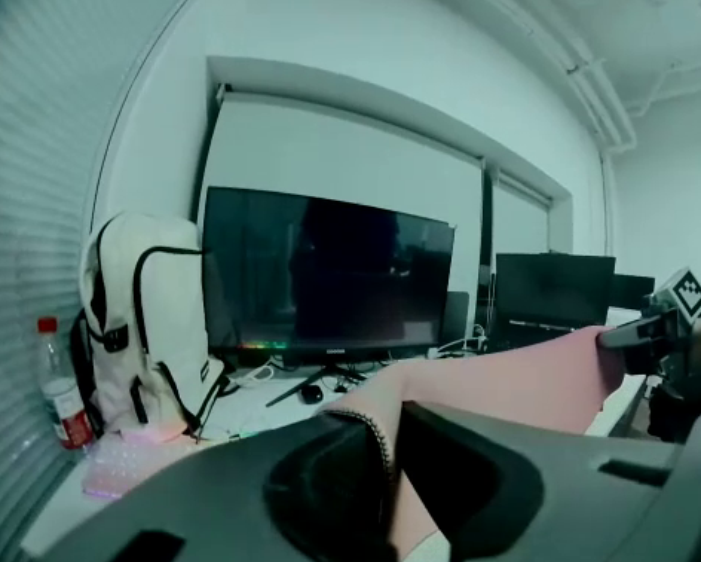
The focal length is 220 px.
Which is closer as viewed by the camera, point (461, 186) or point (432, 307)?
point (432, 307)

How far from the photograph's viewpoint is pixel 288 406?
0.47 m

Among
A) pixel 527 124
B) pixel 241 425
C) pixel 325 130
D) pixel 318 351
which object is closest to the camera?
pixel 241 425

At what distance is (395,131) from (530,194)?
1.10m

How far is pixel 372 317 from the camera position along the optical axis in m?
0.56

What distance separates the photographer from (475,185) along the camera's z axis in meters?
1.04

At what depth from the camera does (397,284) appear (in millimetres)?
564

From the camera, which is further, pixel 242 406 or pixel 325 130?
pixel 325 130

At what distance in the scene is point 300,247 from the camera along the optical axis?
0.50 meters

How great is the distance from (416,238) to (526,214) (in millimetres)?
1281

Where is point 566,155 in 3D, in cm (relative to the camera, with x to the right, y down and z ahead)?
(159.1, -100.6, 111.3)

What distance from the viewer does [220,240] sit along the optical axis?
461 mm

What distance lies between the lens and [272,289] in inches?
19.61

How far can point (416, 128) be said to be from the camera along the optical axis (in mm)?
932

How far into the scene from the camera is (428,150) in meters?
0.95

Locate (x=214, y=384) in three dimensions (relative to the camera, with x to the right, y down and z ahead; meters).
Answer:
(-0.310, 0.224, 0.449)

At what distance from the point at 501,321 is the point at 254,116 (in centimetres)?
119.8

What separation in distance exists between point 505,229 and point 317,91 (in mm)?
1263

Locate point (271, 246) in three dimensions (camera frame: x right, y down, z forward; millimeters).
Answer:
(-174, -76, 487)

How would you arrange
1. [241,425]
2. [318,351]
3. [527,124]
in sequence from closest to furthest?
[241,425], [318,351], [527,124]

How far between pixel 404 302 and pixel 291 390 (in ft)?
1.20

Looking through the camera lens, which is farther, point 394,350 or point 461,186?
point 461,186

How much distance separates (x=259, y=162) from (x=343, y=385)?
0.81 meters
